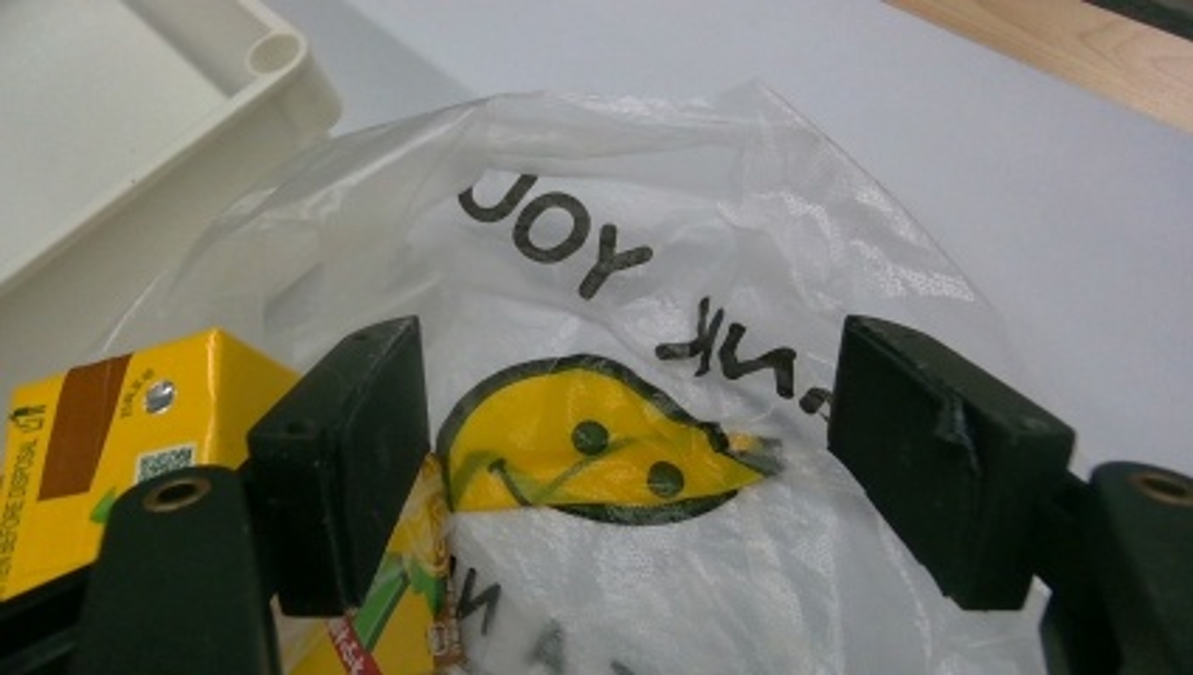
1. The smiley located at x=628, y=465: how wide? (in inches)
2.0
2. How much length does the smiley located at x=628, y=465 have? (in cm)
10.4
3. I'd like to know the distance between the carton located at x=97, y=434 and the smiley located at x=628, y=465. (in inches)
5.3
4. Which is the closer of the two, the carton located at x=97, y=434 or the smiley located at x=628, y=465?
carton
